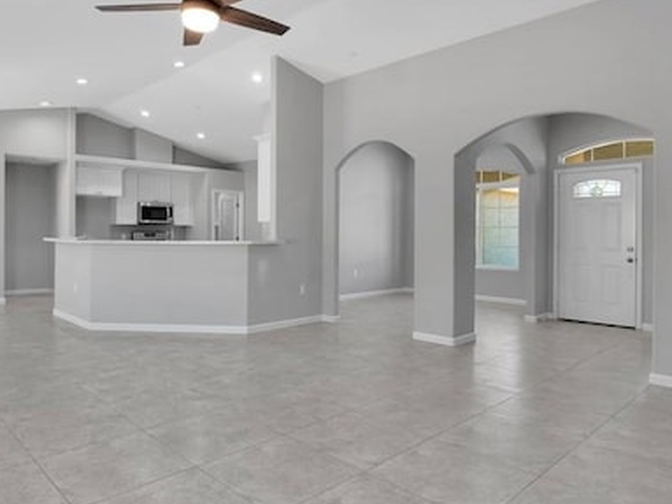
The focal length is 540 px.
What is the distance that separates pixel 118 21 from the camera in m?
4.76

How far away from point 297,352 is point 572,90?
335cm

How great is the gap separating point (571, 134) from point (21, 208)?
29.3ft

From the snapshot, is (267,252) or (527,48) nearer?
(527,48)

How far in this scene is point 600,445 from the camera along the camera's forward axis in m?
3.15

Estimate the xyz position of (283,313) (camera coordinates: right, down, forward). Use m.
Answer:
(-0.65, 0.74, 6.50)

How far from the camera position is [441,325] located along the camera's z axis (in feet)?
18.9

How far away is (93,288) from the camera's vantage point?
20.0 ft

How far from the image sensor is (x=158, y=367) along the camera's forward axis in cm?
447

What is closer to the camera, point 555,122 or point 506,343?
point 506,343

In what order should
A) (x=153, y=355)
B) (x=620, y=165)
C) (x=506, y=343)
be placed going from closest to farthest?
(x=153, y=355)
(x=506, y=343)
(x=620, y=165)

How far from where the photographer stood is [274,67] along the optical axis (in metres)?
6.31

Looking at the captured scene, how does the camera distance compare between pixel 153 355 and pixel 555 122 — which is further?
pixel 555 122

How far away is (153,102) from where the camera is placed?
836cm

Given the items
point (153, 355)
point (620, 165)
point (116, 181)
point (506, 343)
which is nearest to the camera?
point (153, 355)

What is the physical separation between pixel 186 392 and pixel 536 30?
4259 mm

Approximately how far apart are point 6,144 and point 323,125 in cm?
516

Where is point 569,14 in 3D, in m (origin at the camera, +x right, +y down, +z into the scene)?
(1.95, -2.01, 4.74)

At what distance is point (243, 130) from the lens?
9.32 metres

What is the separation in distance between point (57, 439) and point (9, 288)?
24.9ft

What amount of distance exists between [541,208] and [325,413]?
195 inches

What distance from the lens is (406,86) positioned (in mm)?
5936

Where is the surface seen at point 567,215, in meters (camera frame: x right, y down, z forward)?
(2.97, -0.48, 7.33)
